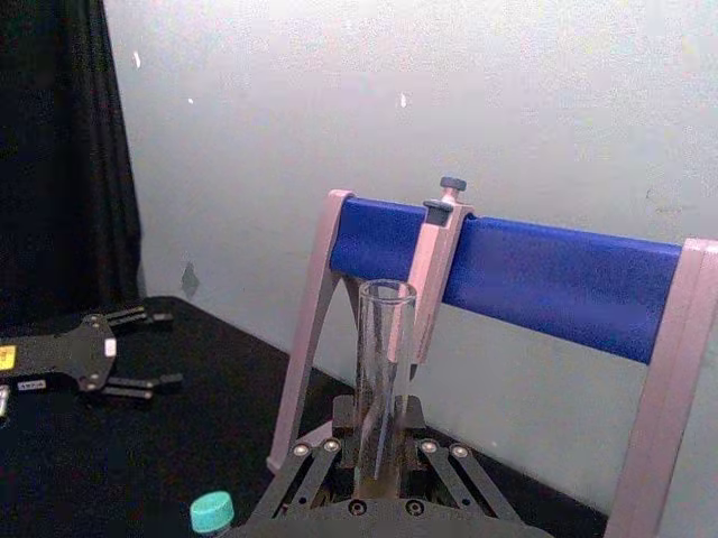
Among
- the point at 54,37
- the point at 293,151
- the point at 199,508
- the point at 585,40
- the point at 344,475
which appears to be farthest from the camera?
the point at 54,37

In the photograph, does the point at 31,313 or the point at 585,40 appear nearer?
the point at 585,40

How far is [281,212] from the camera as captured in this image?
25.05 inches

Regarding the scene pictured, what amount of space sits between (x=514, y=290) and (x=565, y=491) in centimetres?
25.7

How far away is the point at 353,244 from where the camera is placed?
390 mm

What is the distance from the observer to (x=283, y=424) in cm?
42.6

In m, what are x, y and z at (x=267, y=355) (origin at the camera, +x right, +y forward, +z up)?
(-0.134, 0.669, -0.131)

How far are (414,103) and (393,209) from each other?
15.4 cm

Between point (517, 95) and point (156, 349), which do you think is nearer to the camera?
point (517, 95)

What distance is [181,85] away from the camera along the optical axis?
74.7 cm

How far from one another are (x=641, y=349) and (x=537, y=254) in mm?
80

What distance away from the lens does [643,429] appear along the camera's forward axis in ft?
0.783

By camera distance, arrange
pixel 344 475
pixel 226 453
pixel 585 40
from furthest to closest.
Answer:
pixel 226 453
pixel 585 40
pixel 344 475

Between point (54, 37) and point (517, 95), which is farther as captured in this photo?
point (54, 37)

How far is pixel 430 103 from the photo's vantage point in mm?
444

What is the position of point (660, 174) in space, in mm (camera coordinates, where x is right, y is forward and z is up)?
(228, 329, 72)

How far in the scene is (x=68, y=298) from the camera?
93.0 cm

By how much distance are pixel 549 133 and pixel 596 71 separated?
0.184 ft

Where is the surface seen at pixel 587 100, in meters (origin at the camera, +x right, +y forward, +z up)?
(0.185, 0.351, 0.136)

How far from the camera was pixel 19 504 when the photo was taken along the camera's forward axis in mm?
379

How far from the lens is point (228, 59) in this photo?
0.649 metres

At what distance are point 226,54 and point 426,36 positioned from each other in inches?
13.89

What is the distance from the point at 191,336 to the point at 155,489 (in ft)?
1.111
